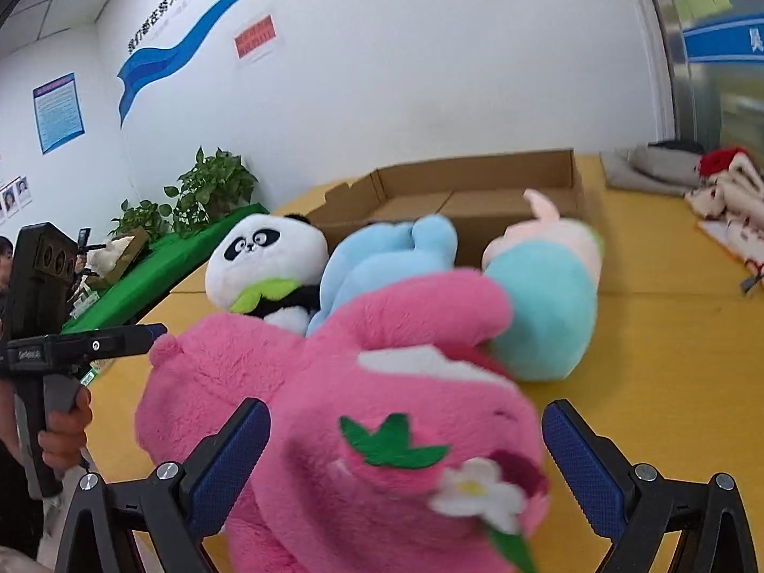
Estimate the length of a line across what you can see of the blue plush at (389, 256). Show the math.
Real size ≈ 14.5 cm
Endpoints: (319, 289), (453, 226)
Apparent size = √((453 - 319)² + (289 - 226)²) = 148 px
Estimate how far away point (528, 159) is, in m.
0.601
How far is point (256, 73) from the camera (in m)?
1.035
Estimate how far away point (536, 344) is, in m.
0.211
